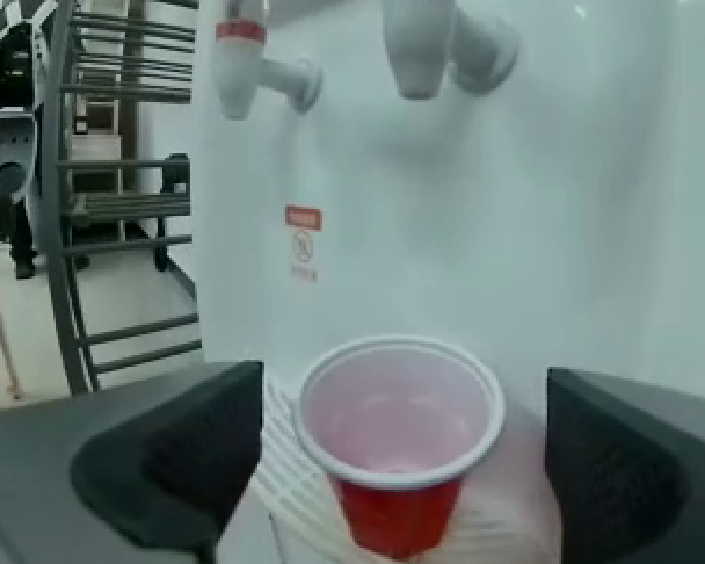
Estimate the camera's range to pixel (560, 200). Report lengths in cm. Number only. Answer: 10.4
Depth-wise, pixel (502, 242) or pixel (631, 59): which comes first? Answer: pixel (631, 59)
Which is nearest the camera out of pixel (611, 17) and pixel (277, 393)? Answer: pixel (611, 17)
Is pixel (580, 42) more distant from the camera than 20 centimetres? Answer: No
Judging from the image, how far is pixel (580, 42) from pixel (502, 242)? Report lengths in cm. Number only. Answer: 7.7
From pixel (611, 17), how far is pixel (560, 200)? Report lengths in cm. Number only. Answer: 6.4
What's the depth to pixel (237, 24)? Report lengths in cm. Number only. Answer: 13.9
